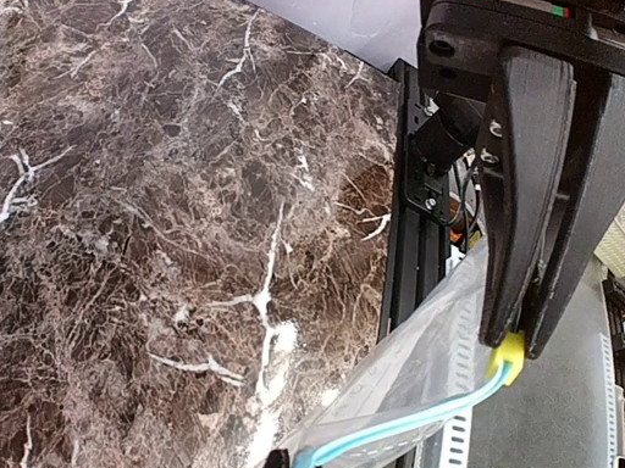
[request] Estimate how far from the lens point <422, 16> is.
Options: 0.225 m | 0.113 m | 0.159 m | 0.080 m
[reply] 0.113 m
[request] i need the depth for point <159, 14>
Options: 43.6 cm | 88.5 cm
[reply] 43.6 cm
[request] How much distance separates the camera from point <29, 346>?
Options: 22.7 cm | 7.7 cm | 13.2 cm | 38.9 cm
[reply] 22.7 cm
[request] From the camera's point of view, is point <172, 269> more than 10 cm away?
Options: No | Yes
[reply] Yes
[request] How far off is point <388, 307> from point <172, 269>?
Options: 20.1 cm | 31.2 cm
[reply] 20.1 cm
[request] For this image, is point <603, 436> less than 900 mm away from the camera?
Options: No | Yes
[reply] Yes
